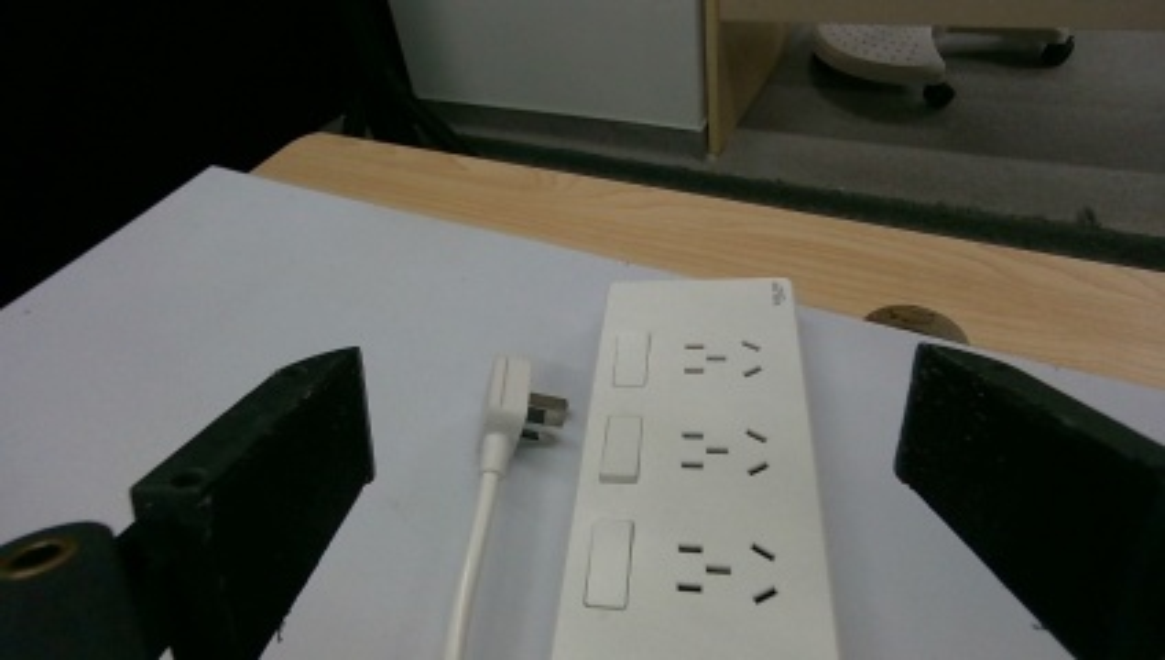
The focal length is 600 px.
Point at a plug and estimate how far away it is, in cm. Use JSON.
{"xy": [523, 411], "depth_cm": 24.0}
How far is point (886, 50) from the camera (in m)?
1.503
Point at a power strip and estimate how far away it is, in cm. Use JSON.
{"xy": [696, 570], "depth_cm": 19.3}
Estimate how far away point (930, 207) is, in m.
1.260
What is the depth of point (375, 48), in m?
1.273
